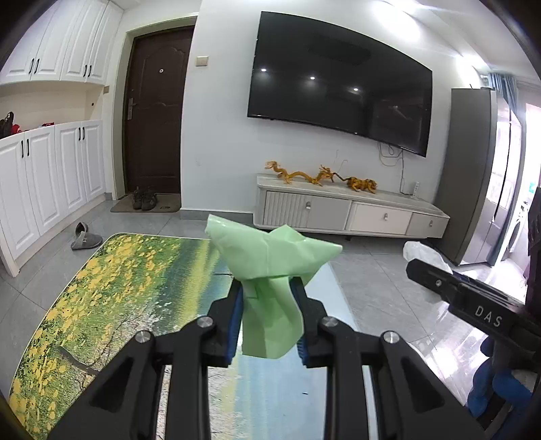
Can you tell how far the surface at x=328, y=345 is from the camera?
About 7.0 centimeters.
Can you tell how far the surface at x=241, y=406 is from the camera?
About 17.9 centimeters.
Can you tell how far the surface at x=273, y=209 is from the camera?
About 129.7 centimeters.
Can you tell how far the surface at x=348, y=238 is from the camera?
About 158.7 centimeters.
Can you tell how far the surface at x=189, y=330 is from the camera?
About 7.2 centimeters.
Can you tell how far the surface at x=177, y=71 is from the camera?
About 154.2 centimeters.
